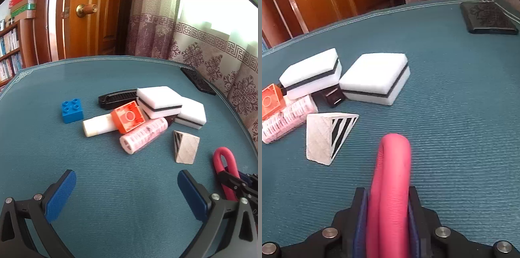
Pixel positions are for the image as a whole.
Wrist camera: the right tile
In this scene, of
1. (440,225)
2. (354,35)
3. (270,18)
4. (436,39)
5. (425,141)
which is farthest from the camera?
(270,18)

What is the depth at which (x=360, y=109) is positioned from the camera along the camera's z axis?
0.647 feet

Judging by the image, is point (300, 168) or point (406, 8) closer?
point (300, 168)

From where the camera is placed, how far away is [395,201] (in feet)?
0.315

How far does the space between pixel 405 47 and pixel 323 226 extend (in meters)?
0.238

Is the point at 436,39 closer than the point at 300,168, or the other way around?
the point at 300,168

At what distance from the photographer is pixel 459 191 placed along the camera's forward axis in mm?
119

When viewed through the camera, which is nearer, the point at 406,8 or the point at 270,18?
the point at 406,8

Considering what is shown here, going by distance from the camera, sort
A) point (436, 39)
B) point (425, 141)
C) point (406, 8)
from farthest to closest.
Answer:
point (406, 8) → point (436, 39) → point (425, 141)

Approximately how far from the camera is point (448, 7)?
361 mm

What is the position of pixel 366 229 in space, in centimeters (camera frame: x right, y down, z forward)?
(-1.2, 5.3, 9.8)

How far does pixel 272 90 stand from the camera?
0.652 feet

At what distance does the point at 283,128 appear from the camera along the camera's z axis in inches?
7.53

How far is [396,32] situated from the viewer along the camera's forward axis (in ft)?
1.017

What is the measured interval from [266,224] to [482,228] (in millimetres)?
163

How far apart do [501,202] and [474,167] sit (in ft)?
0.101

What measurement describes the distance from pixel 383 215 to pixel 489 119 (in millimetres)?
112

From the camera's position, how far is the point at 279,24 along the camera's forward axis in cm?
105.2

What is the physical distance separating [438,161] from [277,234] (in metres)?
0.136

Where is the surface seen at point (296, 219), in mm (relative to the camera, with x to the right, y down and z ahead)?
(-72, 68, 132)

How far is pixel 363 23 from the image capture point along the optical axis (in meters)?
0.396

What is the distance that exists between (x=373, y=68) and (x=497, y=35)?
0.192 m

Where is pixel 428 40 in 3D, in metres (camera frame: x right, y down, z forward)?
(0.053, -0.124, 0.264)
